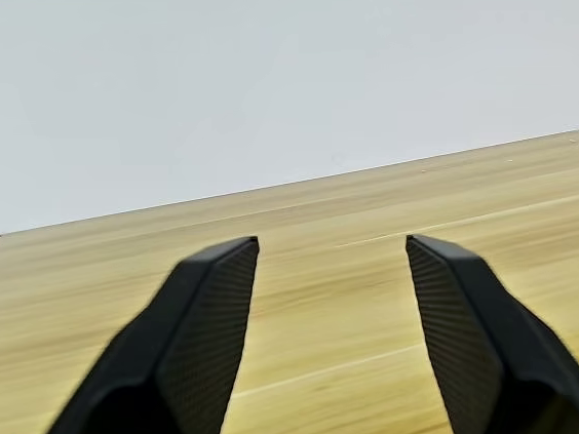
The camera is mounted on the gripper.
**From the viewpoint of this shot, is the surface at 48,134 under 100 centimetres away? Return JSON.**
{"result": true}

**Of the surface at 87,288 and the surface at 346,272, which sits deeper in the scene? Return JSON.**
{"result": "surface at 87,288"}

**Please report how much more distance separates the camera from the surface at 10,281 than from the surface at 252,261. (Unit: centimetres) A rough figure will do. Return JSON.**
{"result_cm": 32}

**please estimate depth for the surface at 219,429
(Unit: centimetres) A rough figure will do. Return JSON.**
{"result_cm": 7}

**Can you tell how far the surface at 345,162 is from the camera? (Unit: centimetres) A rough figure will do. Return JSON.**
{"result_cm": 64}

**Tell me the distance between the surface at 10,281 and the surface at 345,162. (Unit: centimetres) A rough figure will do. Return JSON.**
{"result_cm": 56}

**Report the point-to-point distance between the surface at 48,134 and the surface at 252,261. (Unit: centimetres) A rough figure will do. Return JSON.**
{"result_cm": 62}

